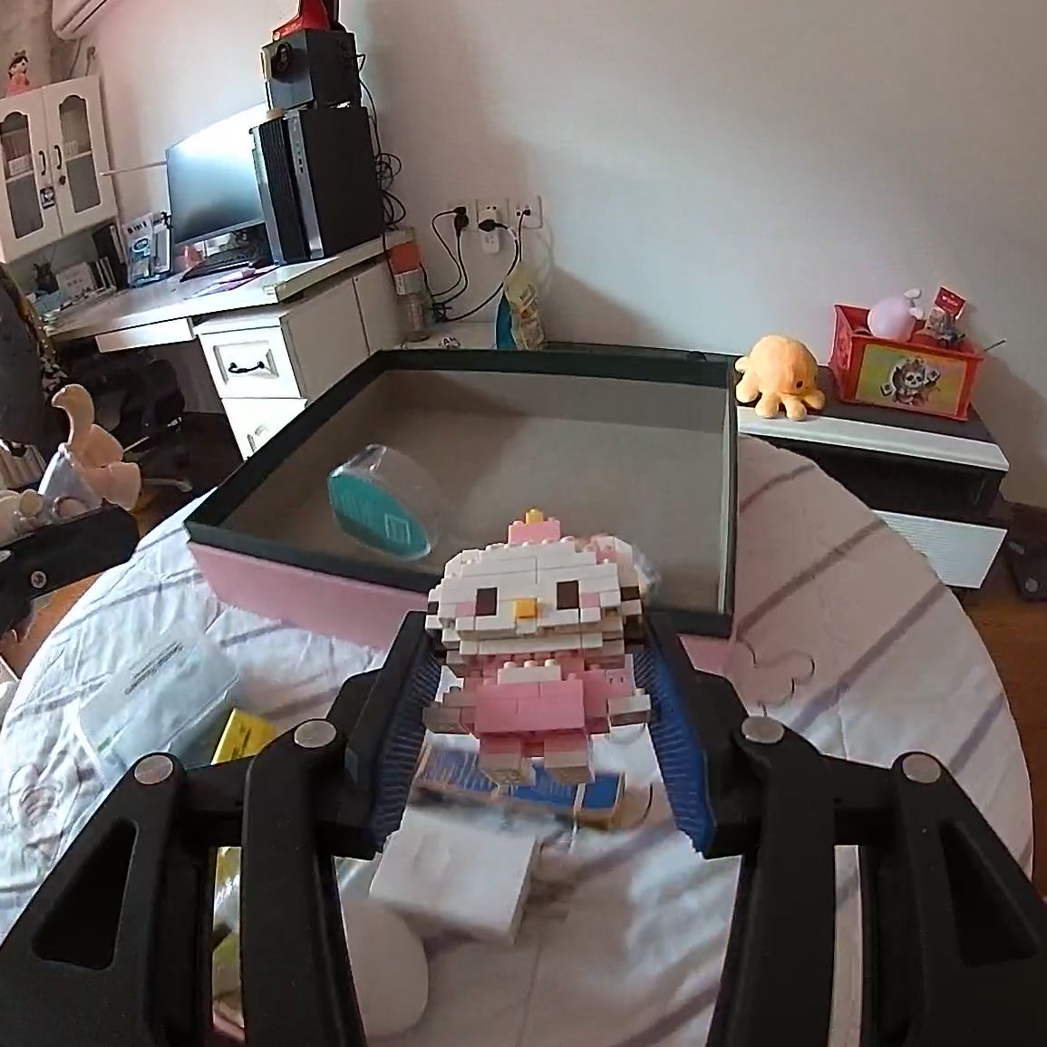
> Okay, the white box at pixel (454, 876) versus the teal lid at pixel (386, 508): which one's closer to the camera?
The white box, I think.
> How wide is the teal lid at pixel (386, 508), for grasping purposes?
That'd be about 2.7 in.
